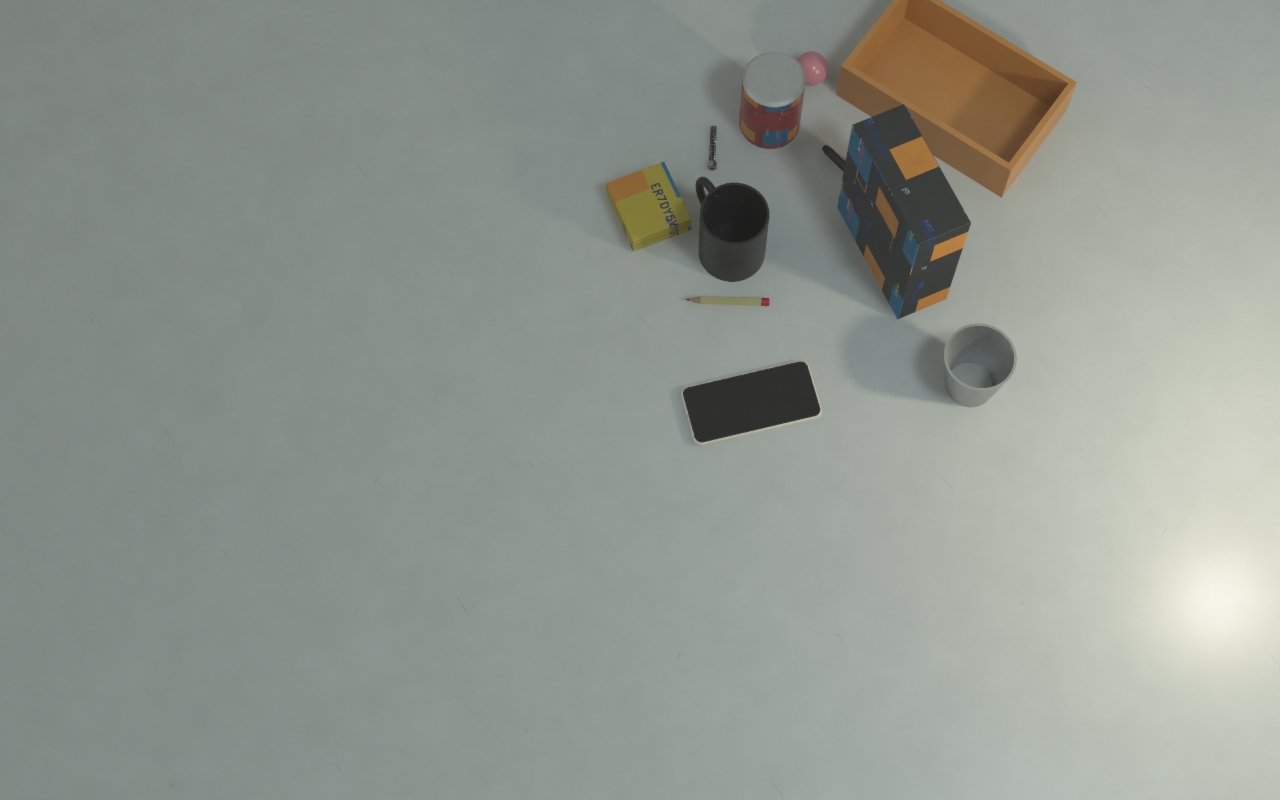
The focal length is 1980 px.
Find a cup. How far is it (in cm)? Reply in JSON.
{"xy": [977, 363], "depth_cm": 228.5}
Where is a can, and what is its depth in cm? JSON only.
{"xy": [771, 100], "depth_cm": 229.4}
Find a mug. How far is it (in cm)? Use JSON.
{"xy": [731, 229], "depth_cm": 235.2}
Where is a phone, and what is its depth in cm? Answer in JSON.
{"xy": [751, 403], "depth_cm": 226.7}
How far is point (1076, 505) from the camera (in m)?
2.23
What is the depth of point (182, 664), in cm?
217.2
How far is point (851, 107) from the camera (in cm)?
241.5
